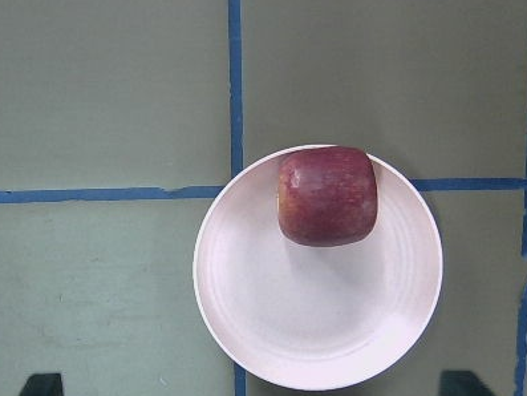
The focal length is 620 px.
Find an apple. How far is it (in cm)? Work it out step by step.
Location: (328, 184)
Opposite edges: (327, 146), (327, 246)
Size in the image = 246 - 146 = 100 px
Real size ≈ 7.2 cm
Distance = focal length * real size / size in the image = 620 * 7.2 / 100 = 44.6 cm
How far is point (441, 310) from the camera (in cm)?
52.3
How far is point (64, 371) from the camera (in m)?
0.535
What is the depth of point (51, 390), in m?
0.135
